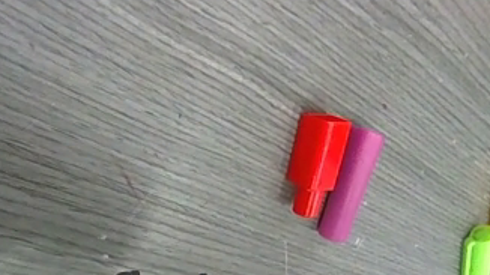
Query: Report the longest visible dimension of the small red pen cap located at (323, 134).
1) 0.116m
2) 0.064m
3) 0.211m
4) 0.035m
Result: 4
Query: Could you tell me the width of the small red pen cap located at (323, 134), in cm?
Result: 1.6cm
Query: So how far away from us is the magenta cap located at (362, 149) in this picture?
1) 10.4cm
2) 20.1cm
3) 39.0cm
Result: 2
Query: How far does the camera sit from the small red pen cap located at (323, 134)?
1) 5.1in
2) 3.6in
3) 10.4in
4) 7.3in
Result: 4
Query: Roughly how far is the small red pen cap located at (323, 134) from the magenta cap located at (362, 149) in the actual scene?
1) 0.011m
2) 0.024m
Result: 2
